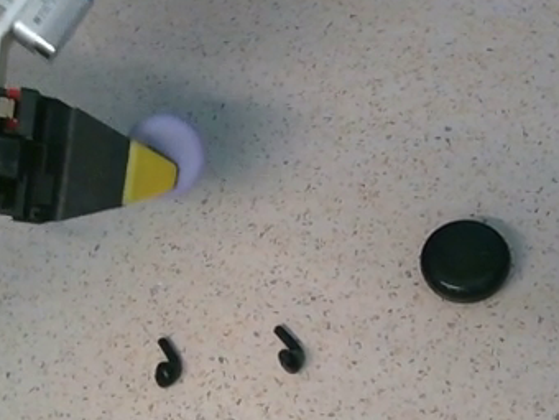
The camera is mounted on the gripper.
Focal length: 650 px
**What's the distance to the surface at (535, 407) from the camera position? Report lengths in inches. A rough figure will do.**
13 in

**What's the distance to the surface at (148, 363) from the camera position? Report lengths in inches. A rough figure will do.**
16 in

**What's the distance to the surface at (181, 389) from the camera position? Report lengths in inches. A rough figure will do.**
15 in

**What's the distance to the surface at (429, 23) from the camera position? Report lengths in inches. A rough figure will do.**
19 in

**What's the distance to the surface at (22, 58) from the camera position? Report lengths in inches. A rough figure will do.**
24 in

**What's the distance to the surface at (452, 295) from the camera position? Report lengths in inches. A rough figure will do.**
14 in

